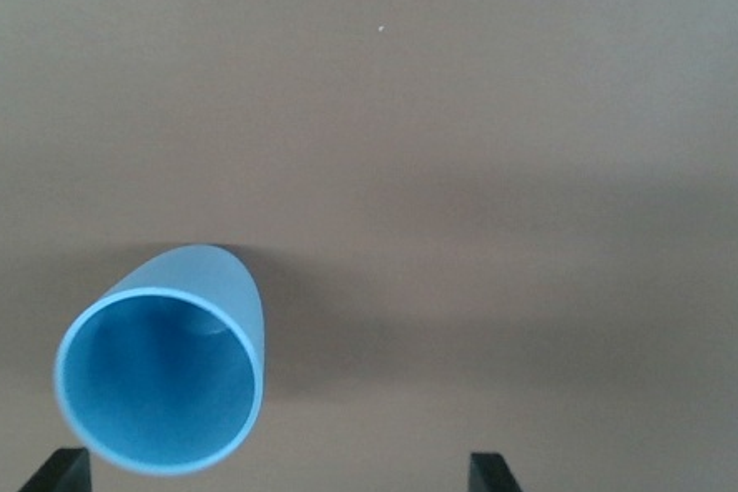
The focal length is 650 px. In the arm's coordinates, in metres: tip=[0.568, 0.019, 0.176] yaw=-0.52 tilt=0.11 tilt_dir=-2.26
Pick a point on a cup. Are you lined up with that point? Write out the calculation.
Cup: at (160, 364)
Going straight down, the gripper lands at: (310, 270)
Error right in the picture ≈ -0.072 m
Error up in the picture ≈ -0.035 m
Picture right, in the arm's axes = (cos(yaw), sin(yaw)) = (cos(-0.52), sin(-0.52)) = (0.868, -0.497)
Picture up, in the arm's axes = (-sin(yaw), cos(yaw)) = (0.497, 0.868)
Move = error right × picture right + error up × picture up = -0.072 × (0.868, -0.497) + (-0.035) × (0.497, 0.868) = (-0.080, 0.005) m
Target = tip + move = (0.568, 0.019) + (-0.080, 0.005) = (0.488, 0.024) m
Distance to move = √((-0.080)² + 0.005²) = 0.080 m
Lined up (within 0.02 m)? 0.080 ≥ 0.02, so no
